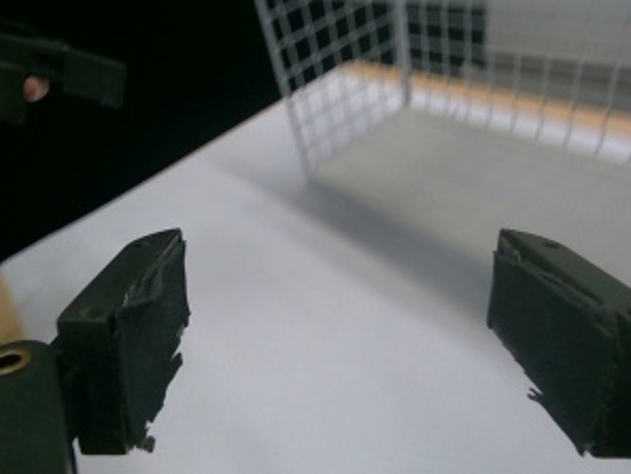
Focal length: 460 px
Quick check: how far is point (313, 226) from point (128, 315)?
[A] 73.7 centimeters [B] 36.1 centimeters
B

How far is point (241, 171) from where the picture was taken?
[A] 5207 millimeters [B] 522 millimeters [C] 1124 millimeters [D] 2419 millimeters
B

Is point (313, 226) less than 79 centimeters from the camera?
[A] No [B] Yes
B

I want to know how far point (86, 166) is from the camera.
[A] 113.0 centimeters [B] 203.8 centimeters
A

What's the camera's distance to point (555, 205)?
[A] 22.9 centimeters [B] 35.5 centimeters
B

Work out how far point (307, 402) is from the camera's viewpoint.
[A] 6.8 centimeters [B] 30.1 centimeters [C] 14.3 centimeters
B

